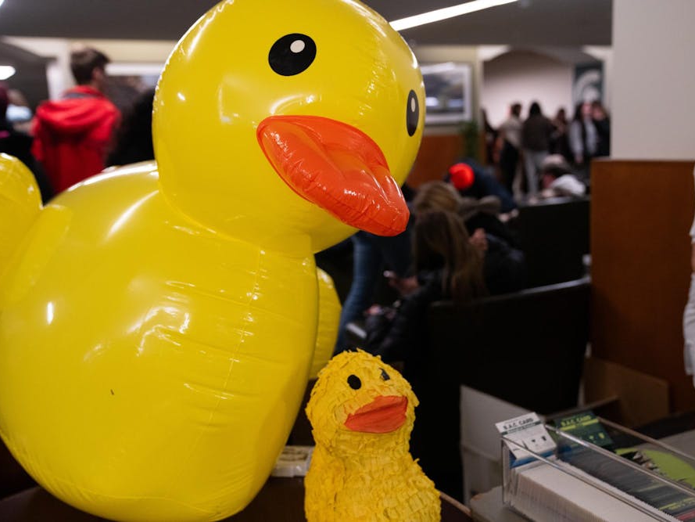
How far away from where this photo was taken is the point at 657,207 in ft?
7.14

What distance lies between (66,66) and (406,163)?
25.6ft

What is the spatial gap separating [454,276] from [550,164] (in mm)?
3561

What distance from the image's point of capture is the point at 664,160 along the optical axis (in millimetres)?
2187

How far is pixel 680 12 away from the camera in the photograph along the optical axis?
2.11m

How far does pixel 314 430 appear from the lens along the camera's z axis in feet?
3.05

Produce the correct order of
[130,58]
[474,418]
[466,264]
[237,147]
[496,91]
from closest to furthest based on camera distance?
[237,147]
[474,418]
[466,264]
[130,58]
[496,91]

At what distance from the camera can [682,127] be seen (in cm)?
216

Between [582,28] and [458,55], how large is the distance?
9.52 feet

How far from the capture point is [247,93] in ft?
2.89

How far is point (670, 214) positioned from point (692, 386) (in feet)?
1.77

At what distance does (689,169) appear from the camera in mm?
2046

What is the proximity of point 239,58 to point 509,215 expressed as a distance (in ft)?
10.5

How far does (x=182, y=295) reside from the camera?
93cm

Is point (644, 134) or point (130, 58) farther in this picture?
point (130, 58)

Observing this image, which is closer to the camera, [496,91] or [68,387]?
[68,387]

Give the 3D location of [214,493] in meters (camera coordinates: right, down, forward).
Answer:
(-0.19, 0.33, 0.98)

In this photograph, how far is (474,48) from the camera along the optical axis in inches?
382

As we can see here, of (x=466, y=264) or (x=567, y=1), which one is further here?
(x=567, y=1)

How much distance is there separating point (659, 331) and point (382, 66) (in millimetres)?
1711

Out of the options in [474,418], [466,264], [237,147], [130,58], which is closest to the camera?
[237,147]

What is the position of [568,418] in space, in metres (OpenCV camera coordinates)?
(0.36, 0.26, 1.13)

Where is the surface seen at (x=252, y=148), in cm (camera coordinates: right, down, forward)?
(-12, -14, 89)
